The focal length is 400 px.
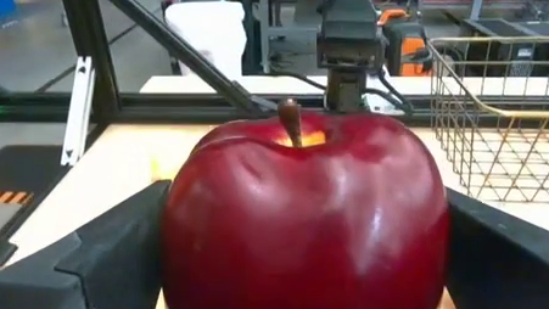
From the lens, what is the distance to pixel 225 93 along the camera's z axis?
56.8 cm

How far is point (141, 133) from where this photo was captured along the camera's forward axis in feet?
1.876

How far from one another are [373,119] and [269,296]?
46 mm

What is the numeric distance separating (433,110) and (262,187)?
1.798ft

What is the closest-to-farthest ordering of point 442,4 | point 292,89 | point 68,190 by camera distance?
point 68,190, point 292,89, point 442,4

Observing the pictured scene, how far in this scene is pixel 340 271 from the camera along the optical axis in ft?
0.240

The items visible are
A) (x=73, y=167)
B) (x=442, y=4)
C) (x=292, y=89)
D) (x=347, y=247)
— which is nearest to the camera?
(x=347, y=247)

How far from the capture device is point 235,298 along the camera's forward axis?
7.5 cm

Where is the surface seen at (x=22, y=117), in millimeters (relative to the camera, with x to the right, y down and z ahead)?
(-395, -58, 609)

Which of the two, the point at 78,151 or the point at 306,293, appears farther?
the point at 78,151

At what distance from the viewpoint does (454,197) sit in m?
0.099

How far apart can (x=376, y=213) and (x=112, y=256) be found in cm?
4.9

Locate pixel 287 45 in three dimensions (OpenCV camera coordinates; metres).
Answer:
(0.104, -0.843, 3.018)

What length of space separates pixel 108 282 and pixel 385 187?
0.178 ft

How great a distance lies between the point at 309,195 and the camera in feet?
0.245

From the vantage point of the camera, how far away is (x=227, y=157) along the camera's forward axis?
81mm

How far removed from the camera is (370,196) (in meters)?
0.076

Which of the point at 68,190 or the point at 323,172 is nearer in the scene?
the point at 323,172

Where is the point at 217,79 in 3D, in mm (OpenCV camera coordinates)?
(-82, -107, 560)

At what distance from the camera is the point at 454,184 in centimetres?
45.6

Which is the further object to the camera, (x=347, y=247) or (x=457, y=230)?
(x=457, y=230)

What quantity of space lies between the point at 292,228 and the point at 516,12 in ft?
12.681

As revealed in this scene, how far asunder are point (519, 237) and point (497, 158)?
0.476 m
